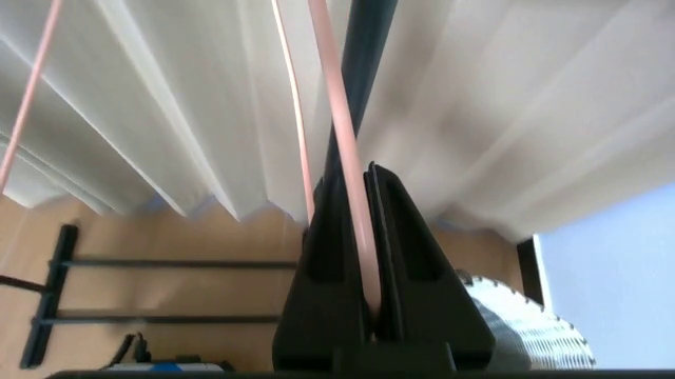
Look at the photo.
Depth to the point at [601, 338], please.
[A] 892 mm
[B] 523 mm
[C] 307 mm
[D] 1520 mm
A
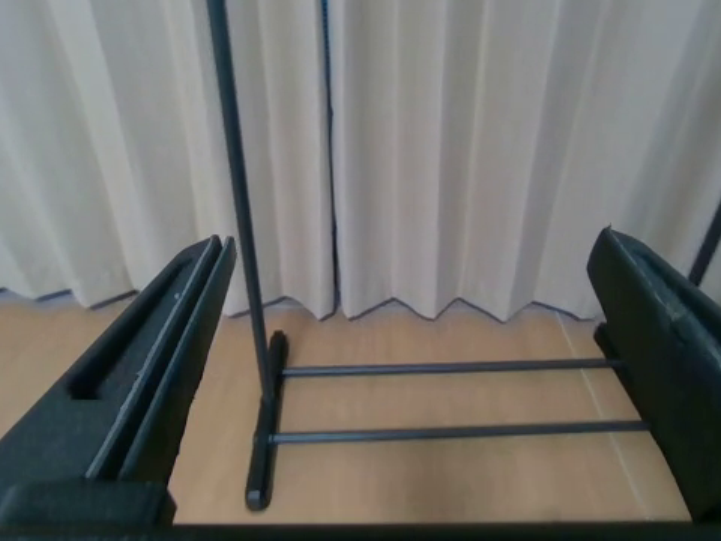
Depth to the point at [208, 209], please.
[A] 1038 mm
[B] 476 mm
A
